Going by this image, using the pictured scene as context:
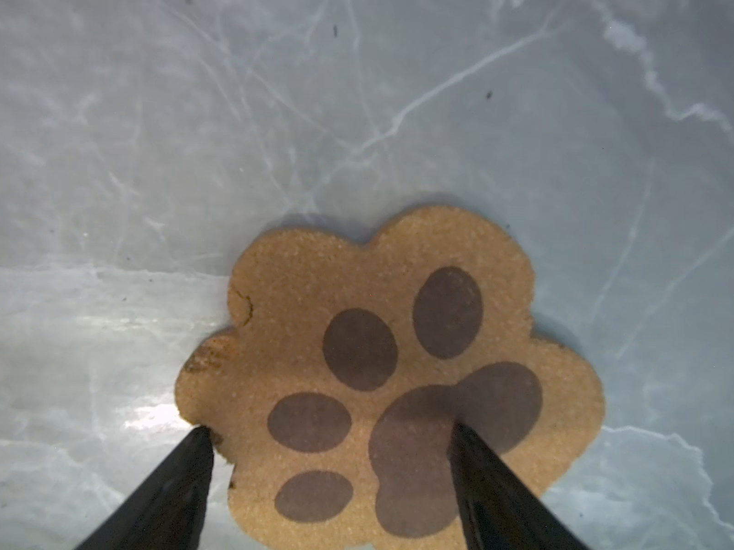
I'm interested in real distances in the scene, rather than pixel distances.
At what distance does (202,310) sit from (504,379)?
9.1 cm

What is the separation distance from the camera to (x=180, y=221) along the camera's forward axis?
7.8 cm

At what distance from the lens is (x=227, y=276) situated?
83mm

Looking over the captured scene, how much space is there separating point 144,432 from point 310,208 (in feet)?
0.278

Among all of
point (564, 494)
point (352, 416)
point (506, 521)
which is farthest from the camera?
point (564, 494)

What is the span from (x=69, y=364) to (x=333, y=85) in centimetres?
10.5

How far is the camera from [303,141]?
77mm

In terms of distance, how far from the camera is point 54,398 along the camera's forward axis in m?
0.086

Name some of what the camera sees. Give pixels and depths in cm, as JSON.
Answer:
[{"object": "paw coaster", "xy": [383, 294], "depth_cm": 8.5}]

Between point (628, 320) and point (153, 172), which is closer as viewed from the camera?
point (153, 172)

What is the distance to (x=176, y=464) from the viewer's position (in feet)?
0.240

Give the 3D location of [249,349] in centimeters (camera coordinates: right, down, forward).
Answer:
(-3.3, 1.9, 8.3)

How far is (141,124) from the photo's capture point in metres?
0.071

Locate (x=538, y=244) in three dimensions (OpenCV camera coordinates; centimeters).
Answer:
(4.8, -0.8, 9.3)

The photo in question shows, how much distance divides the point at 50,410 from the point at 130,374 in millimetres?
29

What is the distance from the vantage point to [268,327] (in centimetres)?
8.3

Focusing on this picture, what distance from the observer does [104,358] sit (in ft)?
0.277

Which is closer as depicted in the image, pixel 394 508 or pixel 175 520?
pixel 175 520
